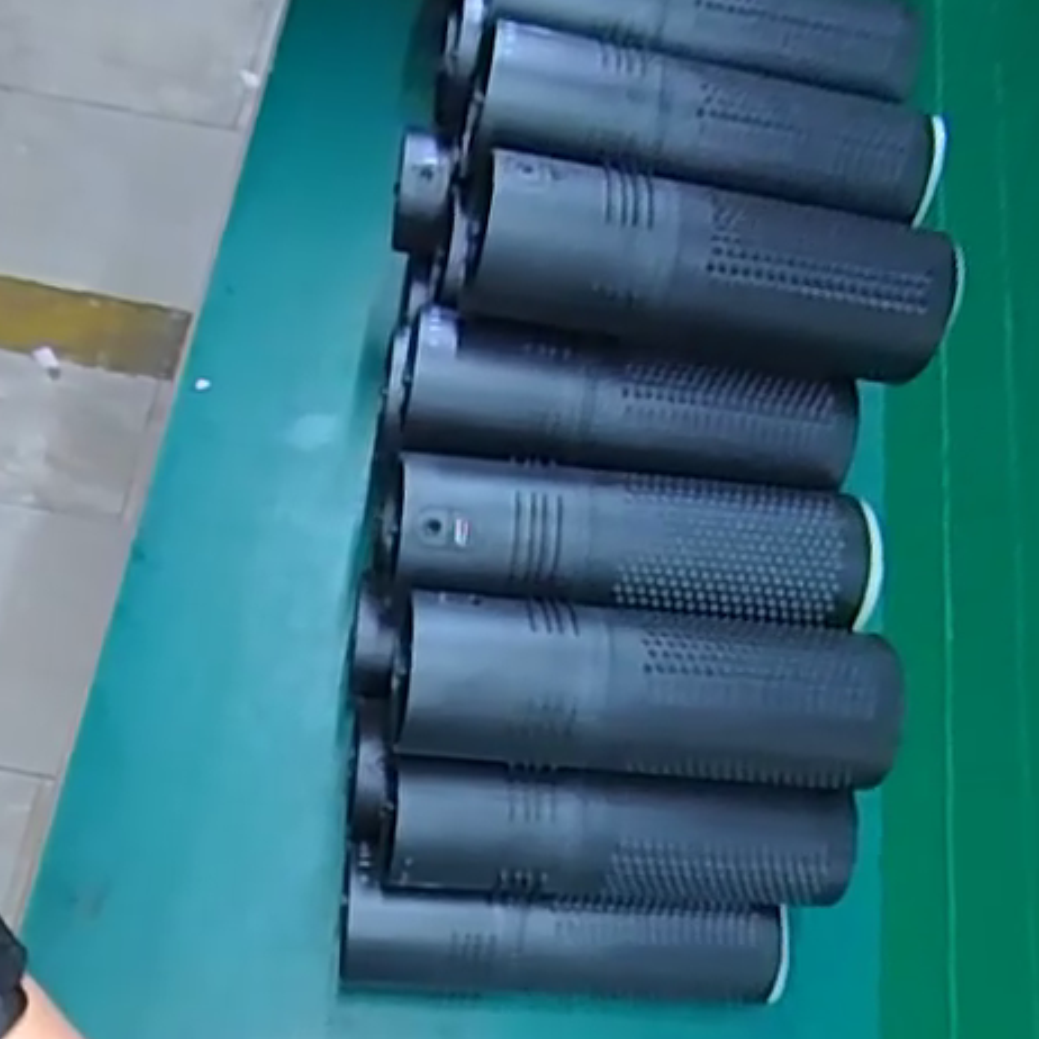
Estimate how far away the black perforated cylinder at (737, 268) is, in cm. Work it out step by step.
Edge pixels: (457, 225), (951, 320)
Real size: about 17.4 cm
Apparent size = sqrt((951 - 457)^2 + (320 - 225)^2) = 503 px
Focal length: about 1310 px
Depth = focal length * real size / apparent size = 1310 * 17.4 / 503 = 45.3 cm
